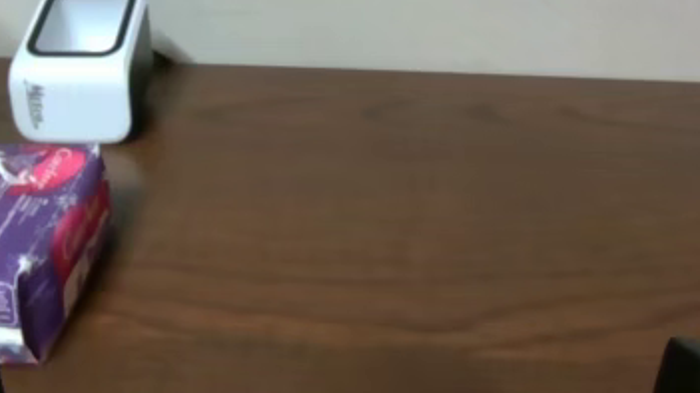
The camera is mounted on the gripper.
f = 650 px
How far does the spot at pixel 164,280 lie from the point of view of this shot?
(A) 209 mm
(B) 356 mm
(B)
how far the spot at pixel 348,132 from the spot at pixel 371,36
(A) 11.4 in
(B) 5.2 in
(B)
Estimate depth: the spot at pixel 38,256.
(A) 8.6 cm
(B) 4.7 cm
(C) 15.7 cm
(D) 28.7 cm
(D)
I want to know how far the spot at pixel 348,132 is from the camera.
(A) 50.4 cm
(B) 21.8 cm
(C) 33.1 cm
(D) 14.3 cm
(A)
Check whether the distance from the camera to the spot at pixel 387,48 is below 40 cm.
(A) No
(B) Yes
(A)
